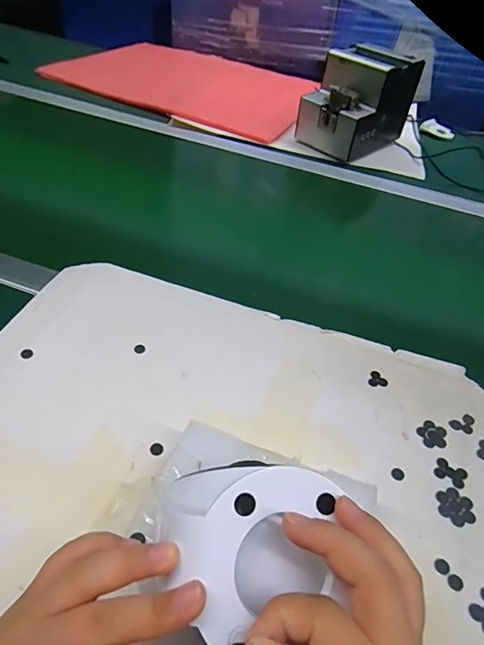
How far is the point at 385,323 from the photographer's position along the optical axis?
4.029ft

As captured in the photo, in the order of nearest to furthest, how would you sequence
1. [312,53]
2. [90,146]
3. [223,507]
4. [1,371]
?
[223,507], [1,371], [90,146], [312,53]

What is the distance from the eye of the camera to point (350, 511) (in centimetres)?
19.6

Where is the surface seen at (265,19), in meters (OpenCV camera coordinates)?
(0.057, -0.725, 1.024)

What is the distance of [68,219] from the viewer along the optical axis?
39.04 inches

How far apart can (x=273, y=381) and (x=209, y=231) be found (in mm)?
881

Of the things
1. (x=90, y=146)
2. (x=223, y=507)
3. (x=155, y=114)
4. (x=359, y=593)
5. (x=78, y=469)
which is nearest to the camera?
(x=359, y=593)

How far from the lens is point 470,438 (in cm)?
38.4

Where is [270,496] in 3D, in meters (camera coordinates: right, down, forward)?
(0.013, 0.081, 0.199)

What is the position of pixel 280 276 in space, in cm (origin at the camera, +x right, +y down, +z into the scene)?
(11.5, -14.0, 129.0)

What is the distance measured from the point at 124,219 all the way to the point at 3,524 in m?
0.897

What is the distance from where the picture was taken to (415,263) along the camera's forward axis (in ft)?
3.984

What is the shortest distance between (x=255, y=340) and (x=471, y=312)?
91.1 cm

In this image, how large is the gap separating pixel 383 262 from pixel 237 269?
1.403 ft

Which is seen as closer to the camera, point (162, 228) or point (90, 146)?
point (90, 146)

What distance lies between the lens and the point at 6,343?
404 mm

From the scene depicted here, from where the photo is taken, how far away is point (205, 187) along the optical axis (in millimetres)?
1159

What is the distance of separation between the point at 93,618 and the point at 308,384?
10.61 inches

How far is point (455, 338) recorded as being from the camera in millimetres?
1132

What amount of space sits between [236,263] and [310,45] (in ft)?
1.899

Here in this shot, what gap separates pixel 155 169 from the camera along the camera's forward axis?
106.3 centimetres

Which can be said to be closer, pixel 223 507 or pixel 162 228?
pixel 223 507
